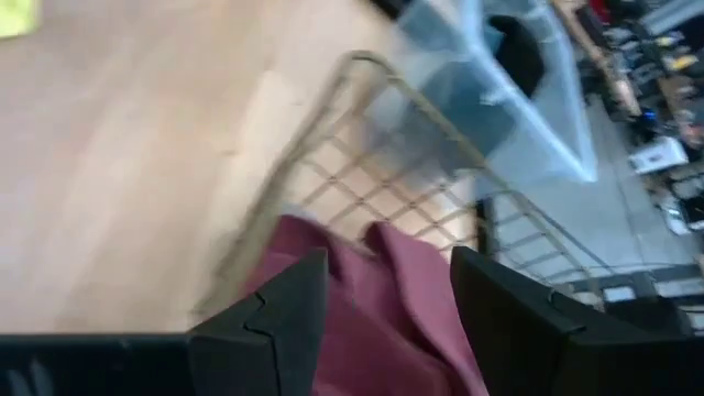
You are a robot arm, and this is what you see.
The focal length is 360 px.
To line the yellow cloth located at x=25, y=23 up with the gripper, the robot's other arm would have to move it in this image to the right.
The yellow cloth located at x=25, y=23, compared to the maroon cloth located at x=394, y=348, appears on the left side in the image.
Looking at the image, the maroon cloth located at x=394, y=348 is positioned relative to the yellow cloth located at x=25, y=23 in this vertical direction: down.
